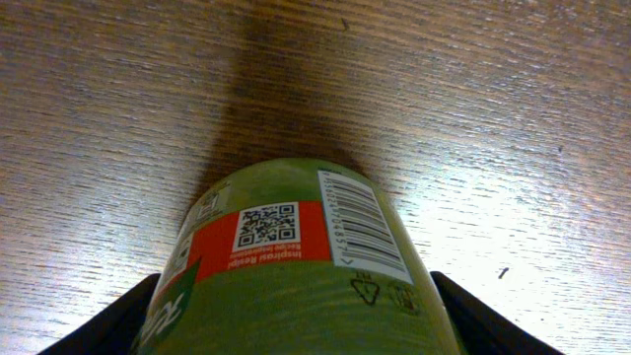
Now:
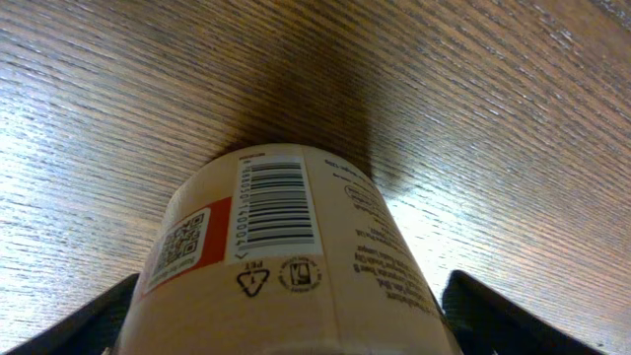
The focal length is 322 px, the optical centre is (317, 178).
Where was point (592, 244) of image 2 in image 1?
out of view
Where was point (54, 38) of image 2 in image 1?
out of view
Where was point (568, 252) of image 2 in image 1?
out of view
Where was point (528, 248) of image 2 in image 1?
out of view
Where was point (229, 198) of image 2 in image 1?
on the gripper
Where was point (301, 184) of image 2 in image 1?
on the gripper
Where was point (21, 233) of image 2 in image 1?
out of view
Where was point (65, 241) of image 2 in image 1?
out of view
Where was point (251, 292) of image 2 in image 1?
on the gripper
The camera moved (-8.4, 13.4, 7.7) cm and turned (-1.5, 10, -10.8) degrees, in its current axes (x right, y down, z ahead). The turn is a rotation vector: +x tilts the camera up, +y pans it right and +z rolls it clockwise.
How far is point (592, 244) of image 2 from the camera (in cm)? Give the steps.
In image 1: out of view, so can't triangulate
Depth by eye ≈ 12.8 cm
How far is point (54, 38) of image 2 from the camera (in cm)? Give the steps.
In image 1: out of view, so can't triangulate
Depth by eye ≈ 6.7 cm
